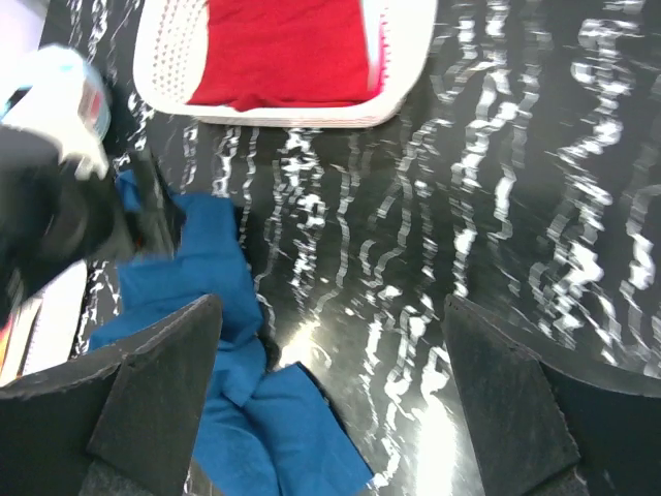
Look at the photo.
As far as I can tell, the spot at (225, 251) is 49.6 centimetres from the camera.
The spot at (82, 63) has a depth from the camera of 57.8 centimetres.
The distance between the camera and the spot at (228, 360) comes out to 44.9 centimetres.
